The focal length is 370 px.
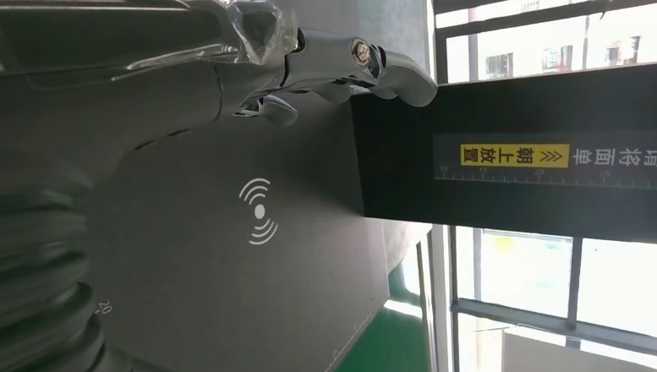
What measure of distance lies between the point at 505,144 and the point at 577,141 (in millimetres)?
58

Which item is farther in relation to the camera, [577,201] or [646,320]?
[646,320]

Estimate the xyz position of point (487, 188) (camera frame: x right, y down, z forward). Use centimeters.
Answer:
(15.8, 0.2, 35.6)

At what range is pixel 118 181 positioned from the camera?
0.609ft

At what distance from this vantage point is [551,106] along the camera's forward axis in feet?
1.006

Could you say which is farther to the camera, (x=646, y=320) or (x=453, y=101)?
(x=646, y=320)

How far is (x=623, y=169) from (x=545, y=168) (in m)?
0.057

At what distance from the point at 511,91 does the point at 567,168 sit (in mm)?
84

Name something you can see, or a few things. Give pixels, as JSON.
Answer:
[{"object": "dark plate", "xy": [236, 262]}]

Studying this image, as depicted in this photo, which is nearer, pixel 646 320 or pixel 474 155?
pixel 474 155

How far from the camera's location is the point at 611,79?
278 millimetres

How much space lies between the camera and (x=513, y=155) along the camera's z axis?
1.098 feet

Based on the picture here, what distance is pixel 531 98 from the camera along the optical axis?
314mm

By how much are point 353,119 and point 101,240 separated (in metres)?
0.293

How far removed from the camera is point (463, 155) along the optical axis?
1.181 ft

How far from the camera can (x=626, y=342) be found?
251.6 centimetres

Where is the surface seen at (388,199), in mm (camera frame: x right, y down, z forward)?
(70, 15, 421)

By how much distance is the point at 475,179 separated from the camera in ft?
1.182
